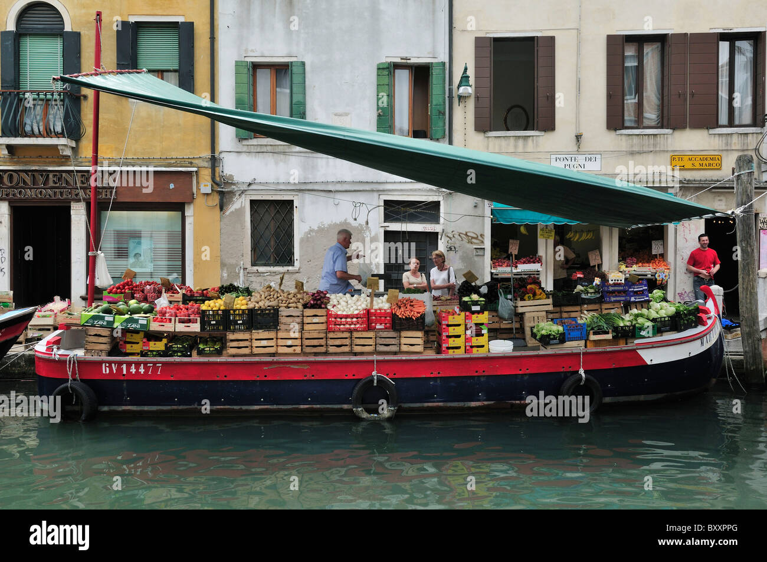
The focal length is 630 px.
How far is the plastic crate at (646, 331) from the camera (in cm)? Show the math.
Endpoints: (635, 330), (656, 330)
Actual size ≈ 29.5 cm
Apparent size = 656 - 635 = 21 px
Distance from the camera = focal length · actual size / apparent size = 630 · 29.5 / 21 = 885.0 cm
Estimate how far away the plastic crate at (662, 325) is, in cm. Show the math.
Endpoints: (655, 326), (675, 323)
Actual size ≈ 30.3 cm
Apparent size = √((675 - 655)² + (326 - 323)²) = 20 px
Distance from the camera = focal length · actual size / apparent size = 630 · 30.3 / 20 = 954.5 cm
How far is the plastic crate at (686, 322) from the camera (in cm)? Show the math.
Endpoints: (674, 323), (698, 323)
Actual size ≈ 33.9 cm
Apparent size = 698 - 674 = 24 px
Distance from the camera = focal length · actual size / apparent size = 630 · 33.9 / 24 = 889.9 cm
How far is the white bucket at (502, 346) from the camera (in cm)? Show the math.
Endpoints: (488, 346), (513, 345)
Actual size ≈ 33.8 cm
Apparent size = √((513 - 488)² + (346 - 345)²) = 25 px
Distance from the camera = focal length · actual size / apparent size = 630 · 33.8 / 25 = 851.8 cm
